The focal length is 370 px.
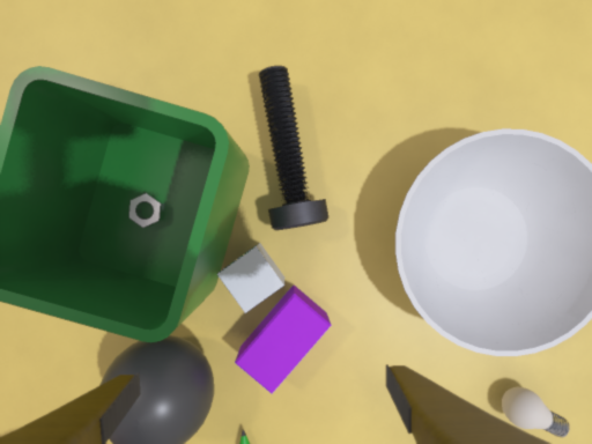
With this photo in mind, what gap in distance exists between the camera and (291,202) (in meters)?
0.230

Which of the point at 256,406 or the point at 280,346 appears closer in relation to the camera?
the point at 280,346

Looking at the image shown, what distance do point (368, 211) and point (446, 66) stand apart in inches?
4.50

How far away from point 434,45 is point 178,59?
17.7cm

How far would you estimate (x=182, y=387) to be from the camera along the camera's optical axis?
0.669 feet

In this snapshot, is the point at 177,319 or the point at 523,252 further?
the point at 523,252

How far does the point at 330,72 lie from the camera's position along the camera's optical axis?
25.6 cm

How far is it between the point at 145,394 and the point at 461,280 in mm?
210

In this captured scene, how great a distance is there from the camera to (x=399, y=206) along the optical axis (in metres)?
0.259

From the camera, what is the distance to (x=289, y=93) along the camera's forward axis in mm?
232

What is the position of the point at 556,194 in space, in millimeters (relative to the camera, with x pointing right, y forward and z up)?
(169, 239, 18)

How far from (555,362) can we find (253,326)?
216 mm

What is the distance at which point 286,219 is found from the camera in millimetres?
222

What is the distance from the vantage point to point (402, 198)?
0.850 feet

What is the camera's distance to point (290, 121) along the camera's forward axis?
0.757ft

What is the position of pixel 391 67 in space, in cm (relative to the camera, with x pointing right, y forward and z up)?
(6.6, 25.7, 10.7)

